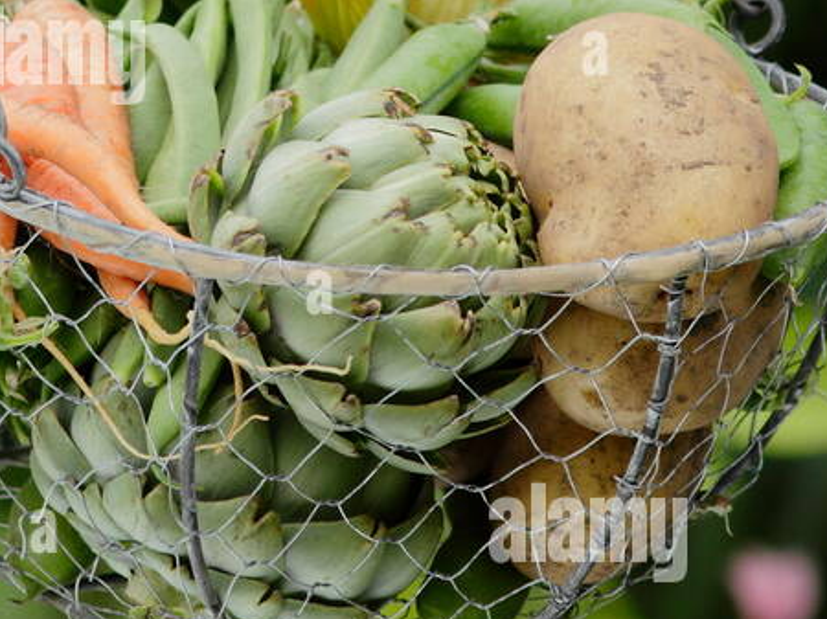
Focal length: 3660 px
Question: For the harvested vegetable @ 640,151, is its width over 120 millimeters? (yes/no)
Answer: no

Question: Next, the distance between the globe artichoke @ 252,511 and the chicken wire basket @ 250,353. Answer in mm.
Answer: The real-world distance between the globe artichoke @ 252,511 and the chicken wire basket @ 250,353 is approximately 59 millimeters.

